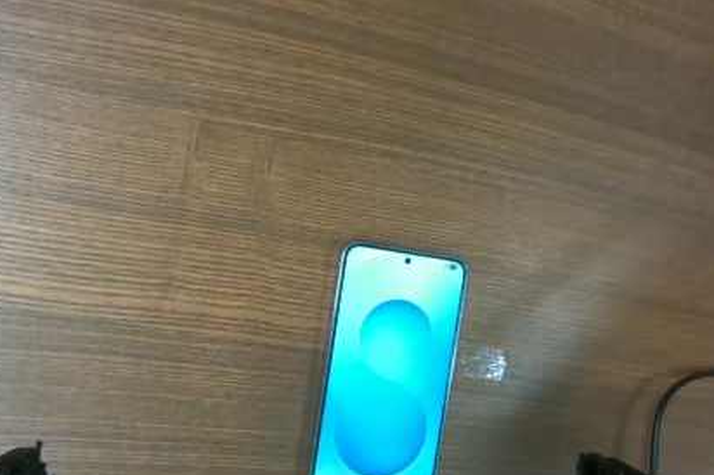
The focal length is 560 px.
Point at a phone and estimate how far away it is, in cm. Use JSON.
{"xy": [399, 288], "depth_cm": 29.4}
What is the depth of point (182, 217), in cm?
27.2
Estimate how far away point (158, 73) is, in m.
0.265
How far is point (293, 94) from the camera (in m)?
0.283
